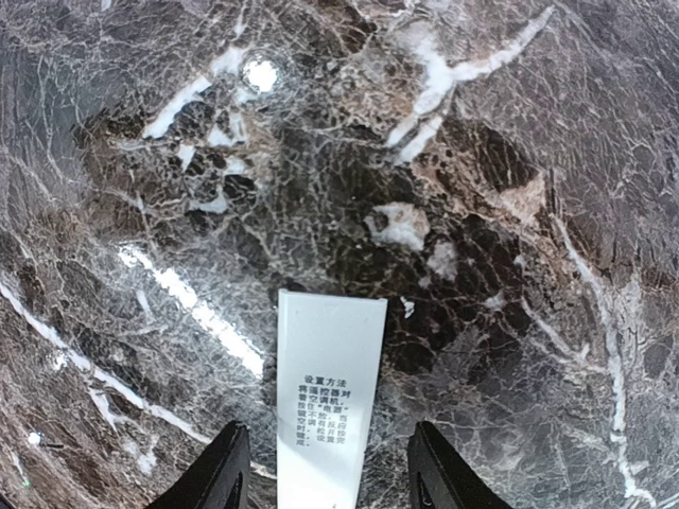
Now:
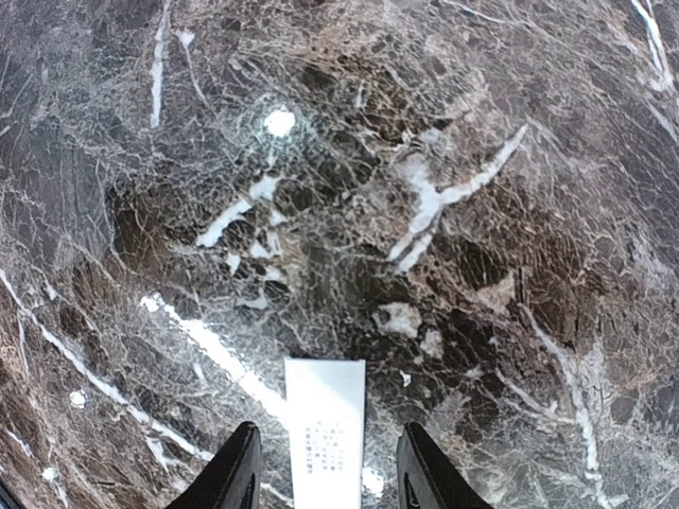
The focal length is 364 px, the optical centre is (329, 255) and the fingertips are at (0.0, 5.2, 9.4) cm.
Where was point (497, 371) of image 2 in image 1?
[522, 301]
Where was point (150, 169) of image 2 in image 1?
[95, 55]
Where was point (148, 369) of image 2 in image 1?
[86, 302]
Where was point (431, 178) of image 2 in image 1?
[441, 50]
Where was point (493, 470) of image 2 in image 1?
[511, 430]
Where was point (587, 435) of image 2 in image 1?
[617, 388]
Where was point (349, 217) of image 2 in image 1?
[336, 92]
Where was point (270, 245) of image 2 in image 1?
[232, 130]
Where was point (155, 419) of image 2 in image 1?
[97, 365]
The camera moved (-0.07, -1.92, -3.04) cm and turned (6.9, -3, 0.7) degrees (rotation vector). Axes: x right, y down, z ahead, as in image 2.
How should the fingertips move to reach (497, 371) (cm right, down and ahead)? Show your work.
Match in image 1: (522, 301)
Lens distortion: large, but it has little effect on this depth
Without the rotation = (522, 301) rotated by (-6.9, 3, -0.7) degrees = (553, 346)
Shift in x = 553 - 497 = 56 px
Pixels from centre = 553 - 329 = 224 px
Depth = (focal length * move right - pixels from centre * move ahead) / shift = (364 * (-0.07) - 224 * (-3.04)) / 56 = (-25.48 - (-680.96)) / 56 = 655.48 / 56 = 11.7 cm
Right of the camera ~ 6.0 cm
Down from the camera ~ 4.2 cm
Offset = (right, down, depth) - fingertips = (6.0, 4.2, 11.7) - (0.0, 5.2, 9.4) = (6.0, -1.0, 2.3) cm
If I closed now, would that point be between the fingertips? no
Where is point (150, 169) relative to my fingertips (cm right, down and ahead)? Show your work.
Match in image 1: (95, 55)
Lens distortion: too large to triangulate
Depth by eye ~ 13.4 cm
Right of the camera ~ -7.4 cm
Down from the camera ~ -3.5 cm
Offset = (right, down, depth) - fingertips = (-7.4, -3.5, 13.4) - (0.0, 5.2, 9.4) = (-7.4, -8.7, 4.0) cm
If I closed now, would that point be between the fingertips? no
